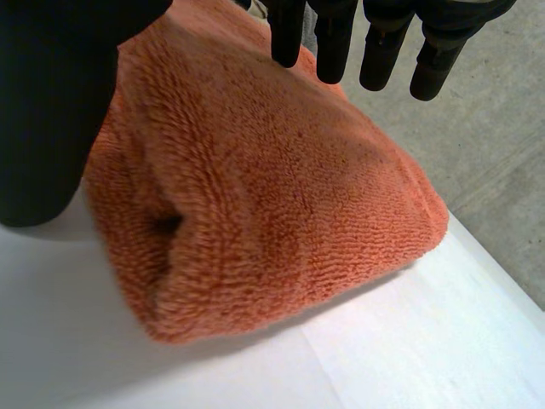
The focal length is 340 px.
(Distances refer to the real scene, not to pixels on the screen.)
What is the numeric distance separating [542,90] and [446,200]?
0.218m

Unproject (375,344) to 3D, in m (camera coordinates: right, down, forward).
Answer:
(0.048, 0.065, 0.152)

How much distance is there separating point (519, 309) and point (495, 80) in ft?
1.263

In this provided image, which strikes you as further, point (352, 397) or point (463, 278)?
point (463, 278)

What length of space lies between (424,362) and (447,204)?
497 mm

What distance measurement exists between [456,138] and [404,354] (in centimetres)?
54.2

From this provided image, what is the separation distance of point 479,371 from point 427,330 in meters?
0.044

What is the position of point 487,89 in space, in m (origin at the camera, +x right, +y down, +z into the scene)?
(0.372, -0.193, 0.568)

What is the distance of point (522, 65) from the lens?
537mm

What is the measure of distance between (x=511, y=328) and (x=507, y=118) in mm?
388

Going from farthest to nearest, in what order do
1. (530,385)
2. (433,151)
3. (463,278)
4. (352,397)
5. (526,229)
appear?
(433,151) > (526,229) > (463,278) > (530,385) > (352,397)

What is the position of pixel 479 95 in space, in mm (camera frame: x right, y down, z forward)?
(364, -185, 575)

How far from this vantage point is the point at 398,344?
162 millimetres

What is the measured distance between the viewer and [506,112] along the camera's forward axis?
54.7cm

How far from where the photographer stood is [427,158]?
62.4 cm

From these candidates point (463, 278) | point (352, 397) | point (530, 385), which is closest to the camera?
point (352, 397)

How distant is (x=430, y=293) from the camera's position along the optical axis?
23.4 centimetres

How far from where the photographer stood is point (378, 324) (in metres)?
0.165

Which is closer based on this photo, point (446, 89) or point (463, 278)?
point (463, 278)

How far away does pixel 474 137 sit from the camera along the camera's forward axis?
574 millimetres

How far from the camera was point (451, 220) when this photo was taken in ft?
1.735

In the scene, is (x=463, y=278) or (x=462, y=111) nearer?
(x=463, y=278)

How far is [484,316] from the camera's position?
0.277m
